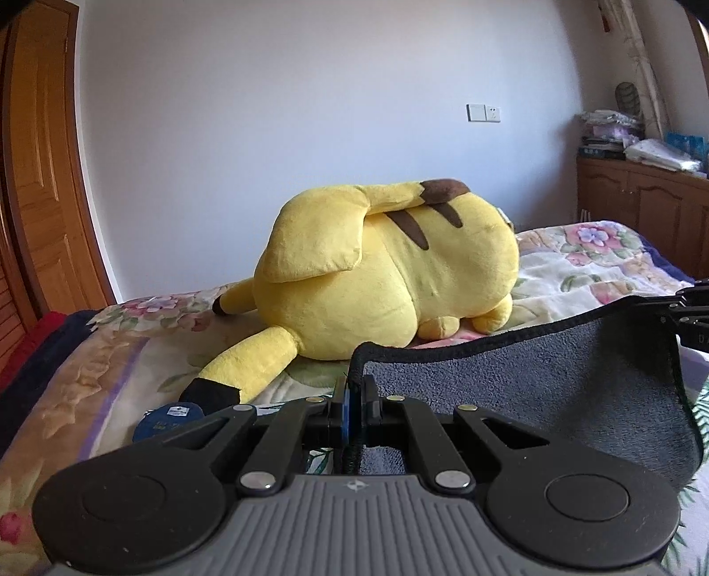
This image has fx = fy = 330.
> Find a big yellow plush toy. Give the pixel, then the depth in m. Don't guess: give "none" if it isn't shown.
[390, 274], 0.4 metres
> The spot at [280, 142] — depth? A rough figure will do.
1.3 metres
> How far does the spot at [269, 191] sit from the spot at [309, 173]? A rough figure will do.
0.2 metres
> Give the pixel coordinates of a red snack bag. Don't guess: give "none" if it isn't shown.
none
